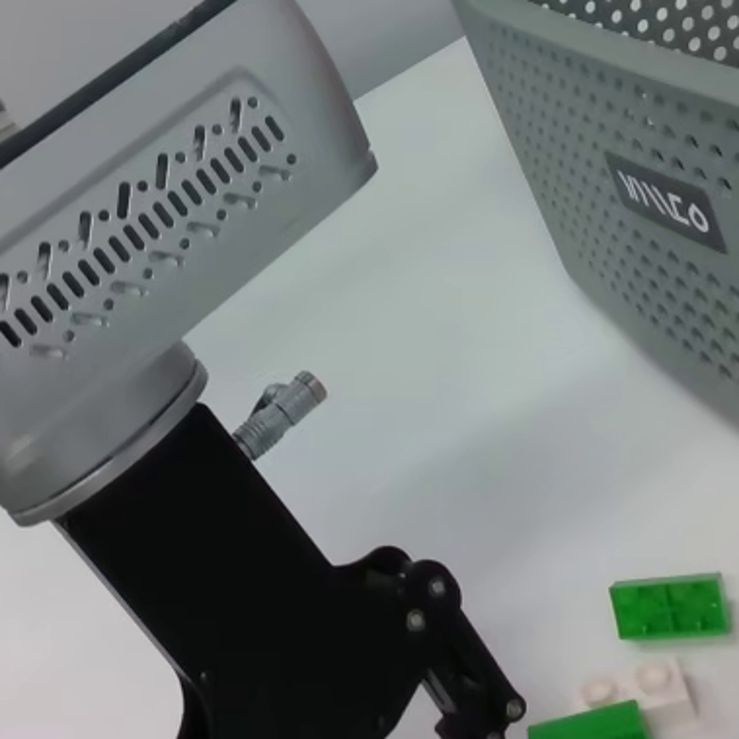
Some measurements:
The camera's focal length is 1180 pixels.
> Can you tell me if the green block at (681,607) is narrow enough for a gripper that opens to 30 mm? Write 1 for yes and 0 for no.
1
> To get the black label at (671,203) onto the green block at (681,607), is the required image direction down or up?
Down
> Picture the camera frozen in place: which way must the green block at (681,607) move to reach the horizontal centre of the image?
Left
